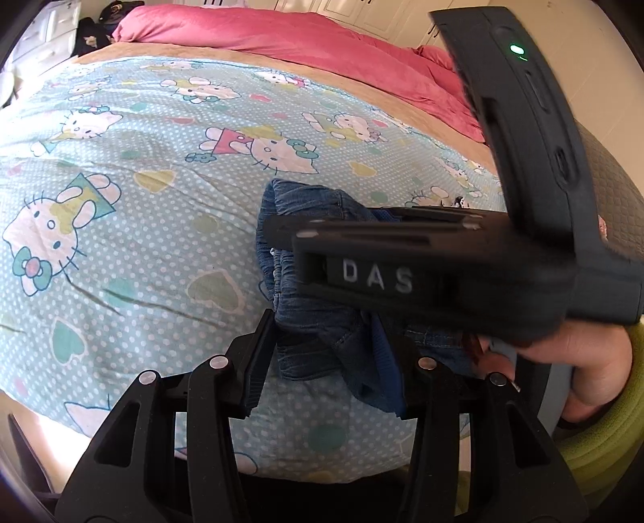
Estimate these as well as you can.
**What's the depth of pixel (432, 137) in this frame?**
It's roughly 45.0 centimetres from the lens.

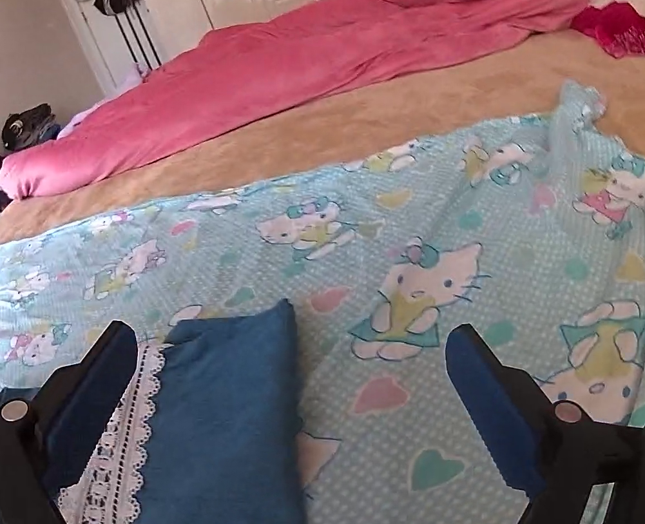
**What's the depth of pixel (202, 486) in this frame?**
It's roughly 21.1 centimetres from the lens.

